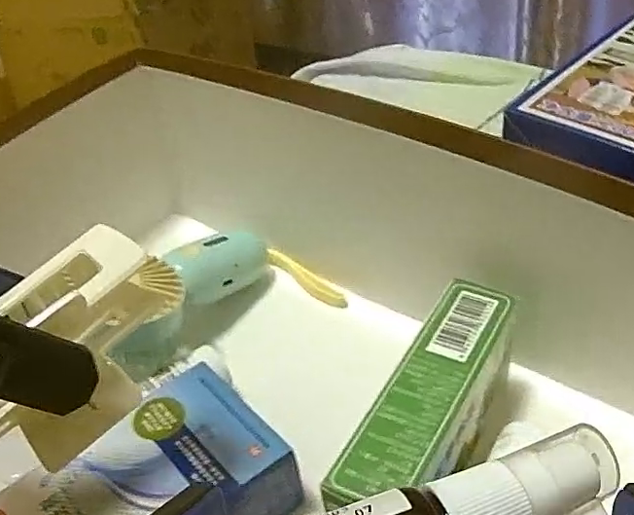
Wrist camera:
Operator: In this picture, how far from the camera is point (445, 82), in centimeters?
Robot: Its depth is about 56.7 centimeters.
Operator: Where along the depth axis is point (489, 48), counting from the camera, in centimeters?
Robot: Roughly 143.4 centimeters from the viewpoint.
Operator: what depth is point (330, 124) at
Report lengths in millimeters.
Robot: The depth is 325 millimeters.
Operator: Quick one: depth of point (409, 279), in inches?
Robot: I'd say 13.6 inches.
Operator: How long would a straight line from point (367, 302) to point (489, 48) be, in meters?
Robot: It comes to 1.199 meters.
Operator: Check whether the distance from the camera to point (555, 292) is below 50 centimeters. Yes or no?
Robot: yes
